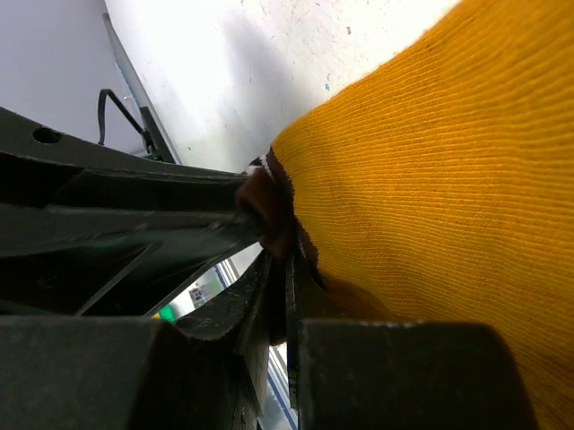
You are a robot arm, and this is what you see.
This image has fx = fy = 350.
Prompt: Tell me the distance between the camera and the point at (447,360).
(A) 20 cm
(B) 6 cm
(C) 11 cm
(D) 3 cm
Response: (D) 3 cm

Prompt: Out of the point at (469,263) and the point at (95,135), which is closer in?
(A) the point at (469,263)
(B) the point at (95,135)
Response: (A) the point at (469,263)

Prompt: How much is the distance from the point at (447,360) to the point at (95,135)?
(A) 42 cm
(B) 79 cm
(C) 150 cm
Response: (B) 79 cm

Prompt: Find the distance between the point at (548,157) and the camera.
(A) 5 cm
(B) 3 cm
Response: (A) 5 cm

